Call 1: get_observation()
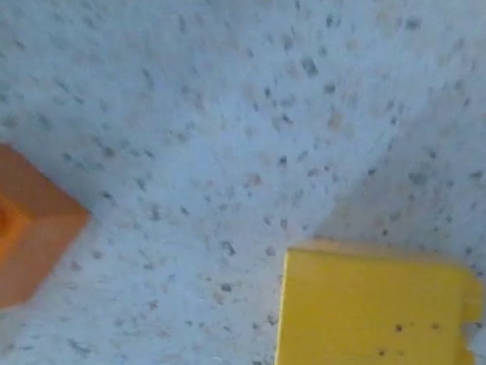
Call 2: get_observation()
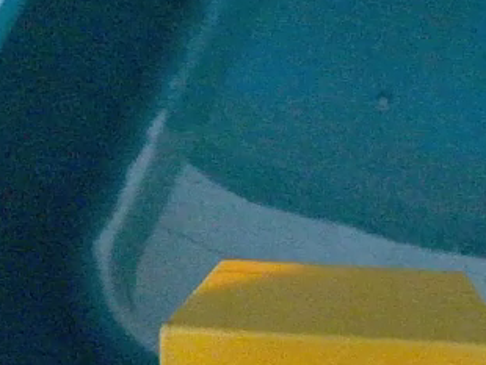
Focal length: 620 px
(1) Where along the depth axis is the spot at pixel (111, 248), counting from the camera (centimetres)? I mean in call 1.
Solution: Roughly 17.3 cm from the viewpoint.
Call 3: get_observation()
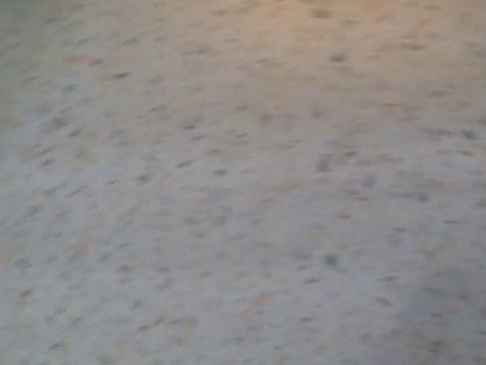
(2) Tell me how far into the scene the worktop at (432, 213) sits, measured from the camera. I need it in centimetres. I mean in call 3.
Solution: About 18.7 cm from the camera.
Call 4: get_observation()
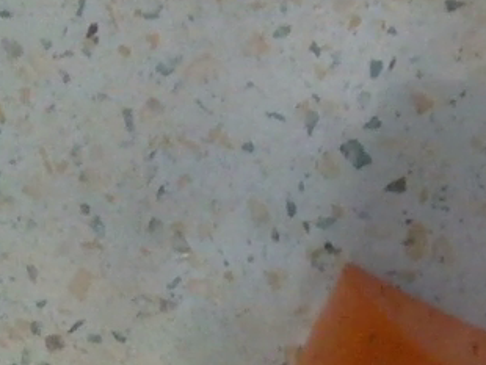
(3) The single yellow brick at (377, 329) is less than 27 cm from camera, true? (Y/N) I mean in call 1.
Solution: Y
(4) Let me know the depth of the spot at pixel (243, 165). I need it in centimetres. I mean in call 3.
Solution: Its depth is about 21.0 cm.
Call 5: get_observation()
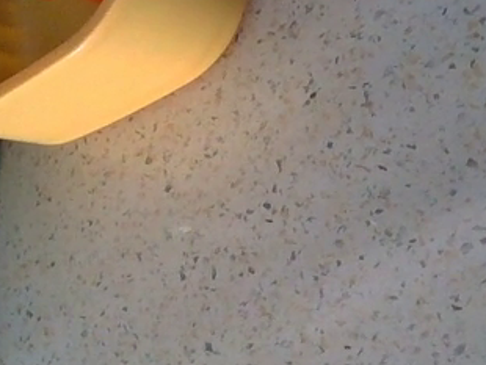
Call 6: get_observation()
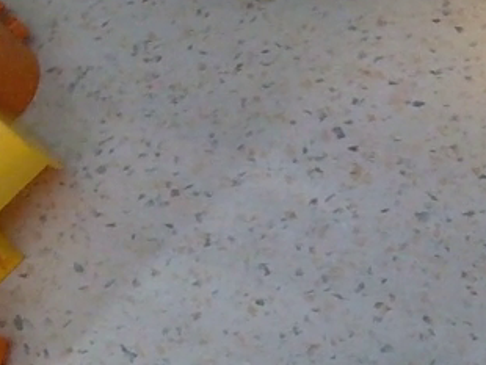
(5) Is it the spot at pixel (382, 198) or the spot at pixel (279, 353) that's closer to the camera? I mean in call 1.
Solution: Pretty sure it's the spot at pixel (279, 353).
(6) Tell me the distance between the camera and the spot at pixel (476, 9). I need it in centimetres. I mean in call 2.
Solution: Approximately 19.8 cm.
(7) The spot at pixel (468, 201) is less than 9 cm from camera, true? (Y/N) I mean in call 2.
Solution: N
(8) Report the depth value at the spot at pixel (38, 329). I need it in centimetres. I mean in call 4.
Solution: Estimated at 10.6 cm.
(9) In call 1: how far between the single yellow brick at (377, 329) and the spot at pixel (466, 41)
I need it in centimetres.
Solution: About 7.7 cm apart.
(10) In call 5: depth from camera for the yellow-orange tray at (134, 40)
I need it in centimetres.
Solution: Around 20.7 cm.
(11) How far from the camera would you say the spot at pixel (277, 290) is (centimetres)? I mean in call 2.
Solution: Approximately 7.9 cm.
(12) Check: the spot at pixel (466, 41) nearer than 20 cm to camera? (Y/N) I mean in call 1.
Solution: Y
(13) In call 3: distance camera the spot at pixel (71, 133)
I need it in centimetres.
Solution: It's roughly 23.3 cm from the lens.
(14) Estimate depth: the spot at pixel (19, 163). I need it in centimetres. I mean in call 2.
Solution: Roughly 16.7 cm from the viewpoint.
